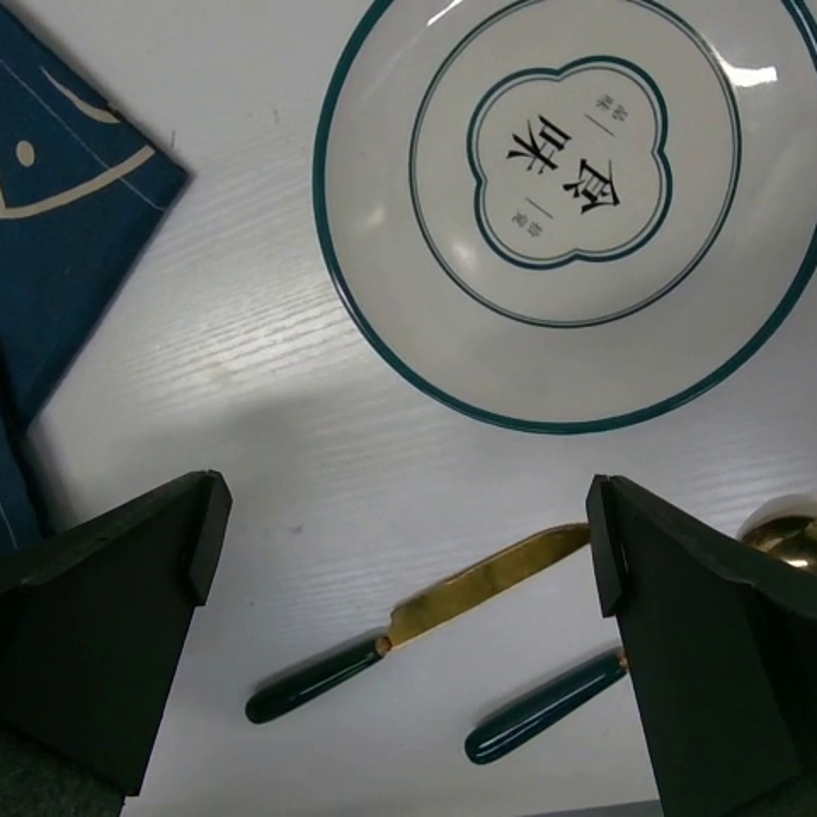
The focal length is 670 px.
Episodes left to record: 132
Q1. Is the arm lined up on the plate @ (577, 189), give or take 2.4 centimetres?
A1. No

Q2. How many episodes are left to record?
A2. There are 132 episodes left to record.

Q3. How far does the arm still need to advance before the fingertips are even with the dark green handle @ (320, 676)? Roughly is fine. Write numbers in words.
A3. Two centimetres

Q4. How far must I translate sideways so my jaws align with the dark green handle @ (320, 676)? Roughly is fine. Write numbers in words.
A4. Five centimetres left

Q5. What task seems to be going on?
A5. The gripper seems to be setting or clearing tableware on a table.

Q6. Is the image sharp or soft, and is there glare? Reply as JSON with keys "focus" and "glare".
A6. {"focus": "slightly soft", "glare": true}

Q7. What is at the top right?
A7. a white plate with a green rim

